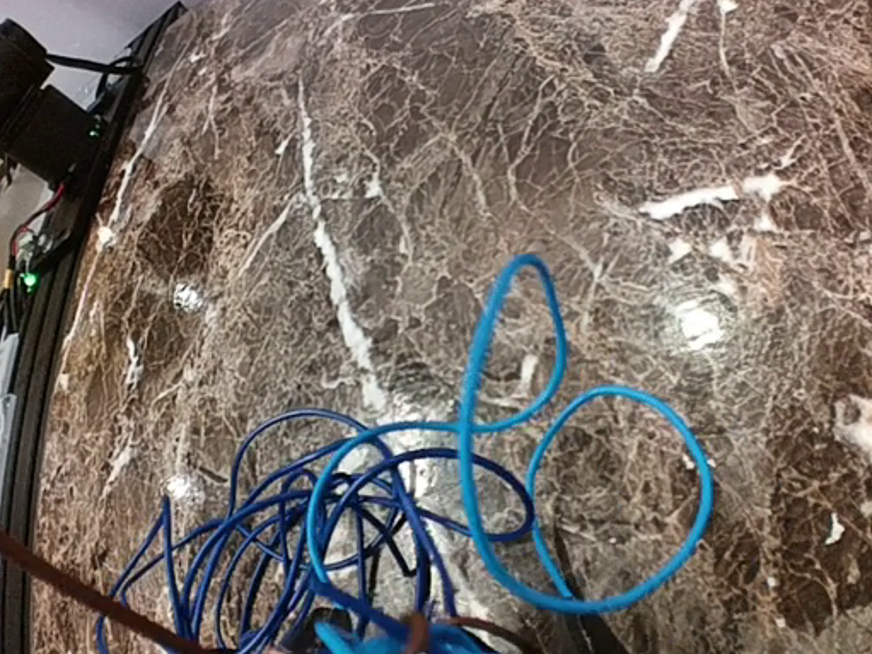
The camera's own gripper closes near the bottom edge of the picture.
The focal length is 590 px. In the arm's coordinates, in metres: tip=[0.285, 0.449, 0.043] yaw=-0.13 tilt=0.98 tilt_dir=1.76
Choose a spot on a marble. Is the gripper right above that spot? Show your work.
Marble: pixel (743, 132)
Where the gripper would land: (514, 628)
Gap right in the picture ≈ 0.074 m
Gap up in the picture ≈ 0.118 m
Picture right, in the arm's axes = (cos(yaw), sin(yaw)) = (cos(-0.13), sin(-0.13)) = (0.992, -0.130)
Picture up, in the arm's axes = (-sin(yaw), cos(yaw)) = (0.130, 0.992)
Move = gap right × picture right + gap up × picture up = 0.074 × (0.992, -0.130) + 0.118 × (0.130, 0.992) = (0.089, 0.107) m
Goal = tip + move = (0.285, 0.449) + (0.089, 0.107) = (0.374, 0.556) m
Length of the move = √(0.089² + 0.107²) = 0.139 m
Lined up (within 0.02 m)? 0.139 ≥ 0.02, so no
